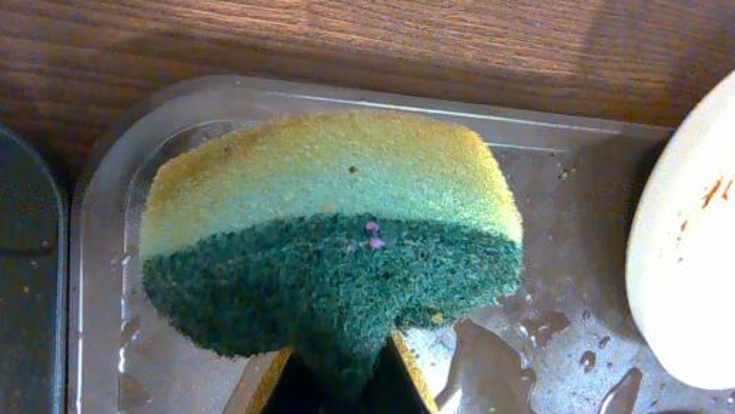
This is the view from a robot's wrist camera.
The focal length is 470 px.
The physical width of the sponge comes out to 5.6 centimetres.
